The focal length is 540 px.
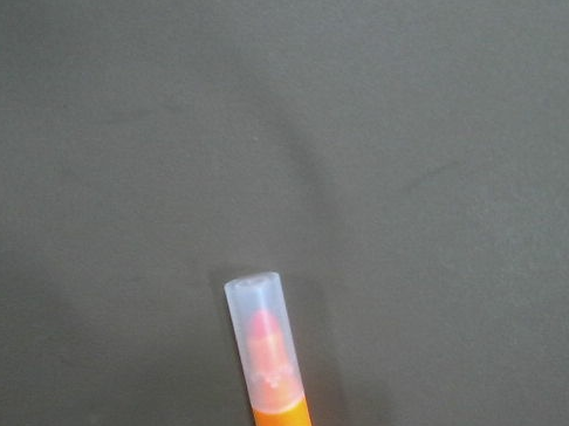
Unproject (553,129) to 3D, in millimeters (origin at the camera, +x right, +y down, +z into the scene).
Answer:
(76, -24, 156)

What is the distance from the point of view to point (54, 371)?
0.154 meters

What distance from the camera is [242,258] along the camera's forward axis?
15.5 centimetres

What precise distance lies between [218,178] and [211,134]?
12 millimetres

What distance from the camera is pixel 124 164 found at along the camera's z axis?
0.494ft

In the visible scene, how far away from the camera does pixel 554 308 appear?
16.1cm

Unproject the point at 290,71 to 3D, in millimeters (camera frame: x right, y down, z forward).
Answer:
(2, -39, 151)

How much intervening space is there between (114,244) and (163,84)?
0.152 feet

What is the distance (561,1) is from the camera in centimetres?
15.3

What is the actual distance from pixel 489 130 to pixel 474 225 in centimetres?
2.7

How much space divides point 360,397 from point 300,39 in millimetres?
104

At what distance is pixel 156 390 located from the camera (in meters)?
0.157

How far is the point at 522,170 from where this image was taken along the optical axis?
0.514ft

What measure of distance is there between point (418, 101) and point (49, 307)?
0.119 m

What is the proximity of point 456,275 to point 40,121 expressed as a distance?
12.5cm

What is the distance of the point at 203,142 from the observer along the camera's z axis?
151 mm

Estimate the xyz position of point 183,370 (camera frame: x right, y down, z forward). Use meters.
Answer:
(-0.029, 0.046, 0.157)

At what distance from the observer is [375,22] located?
0.495 ft
